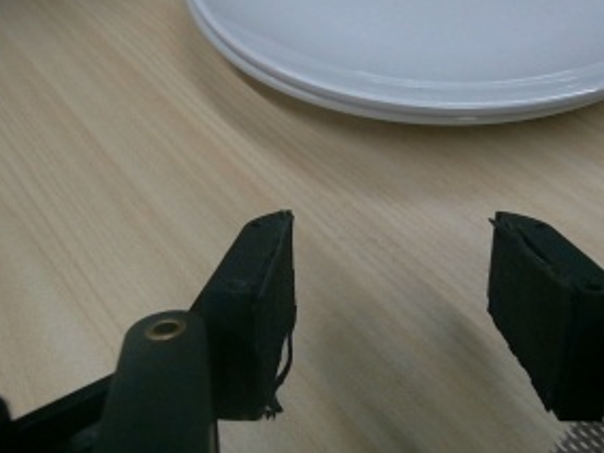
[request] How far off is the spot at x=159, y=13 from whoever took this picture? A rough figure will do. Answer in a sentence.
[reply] The spot at x=159, y=13 sits about 199 mm away.
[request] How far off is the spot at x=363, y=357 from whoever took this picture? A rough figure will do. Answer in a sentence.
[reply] The spot at x=363, y=357 sits about 115 mm away.
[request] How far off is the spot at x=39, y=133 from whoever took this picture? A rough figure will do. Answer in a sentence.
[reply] The spot at x=39, y=133 sits about 173 mm away.
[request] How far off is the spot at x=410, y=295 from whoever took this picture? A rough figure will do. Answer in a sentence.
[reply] The spot at x=410, y=295 sits about 121 mm away.
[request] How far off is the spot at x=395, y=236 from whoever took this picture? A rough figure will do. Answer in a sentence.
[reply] The spot at x=395, y=236 sits about 130 mm away.
